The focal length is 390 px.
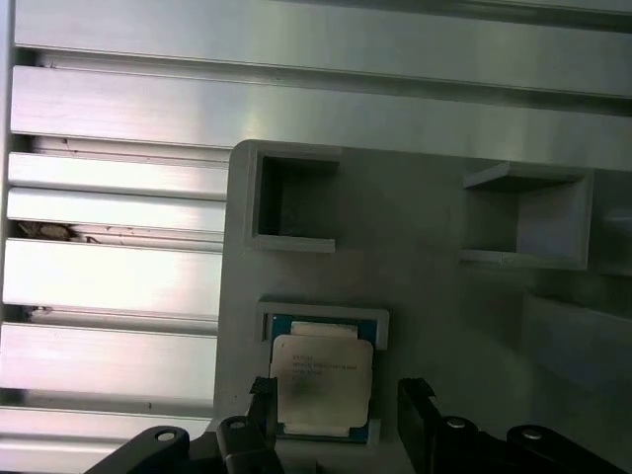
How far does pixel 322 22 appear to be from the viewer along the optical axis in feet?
0.59

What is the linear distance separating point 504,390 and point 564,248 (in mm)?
76

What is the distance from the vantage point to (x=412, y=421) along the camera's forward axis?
12.4 cm

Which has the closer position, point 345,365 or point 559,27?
point 345,365

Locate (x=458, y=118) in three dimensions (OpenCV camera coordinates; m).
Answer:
(0.067, -0.058, 0.183)

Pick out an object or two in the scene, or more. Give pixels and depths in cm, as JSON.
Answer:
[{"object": "grey holder", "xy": [434, 297], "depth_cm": 18.0}]

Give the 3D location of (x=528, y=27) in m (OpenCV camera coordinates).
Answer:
(0.101, -0.102, 0.183)

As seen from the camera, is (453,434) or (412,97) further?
(412,97)

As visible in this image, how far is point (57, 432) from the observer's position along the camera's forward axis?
0.18 meters

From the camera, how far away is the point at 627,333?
0.12 metres

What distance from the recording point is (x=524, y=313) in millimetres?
181

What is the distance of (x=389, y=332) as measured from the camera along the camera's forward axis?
18.0 cm

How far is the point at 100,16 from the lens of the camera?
17.8cm

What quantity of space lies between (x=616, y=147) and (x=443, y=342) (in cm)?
12.6

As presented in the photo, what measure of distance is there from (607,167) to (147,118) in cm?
22.0

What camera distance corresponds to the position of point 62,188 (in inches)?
7.15

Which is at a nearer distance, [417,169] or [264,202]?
[264,202]

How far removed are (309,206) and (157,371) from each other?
0.347 ft
